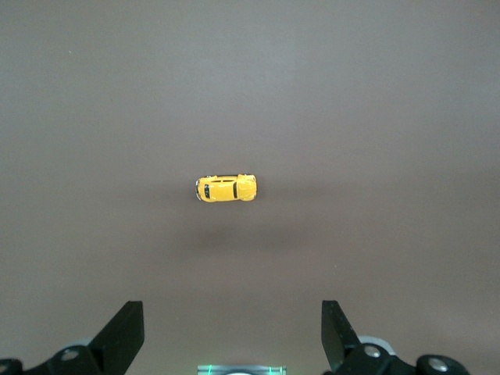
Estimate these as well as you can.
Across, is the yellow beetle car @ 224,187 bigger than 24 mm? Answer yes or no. yes
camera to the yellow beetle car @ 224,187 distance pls 53.4 cm
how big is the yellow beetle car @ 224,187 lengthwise 10.9 cm
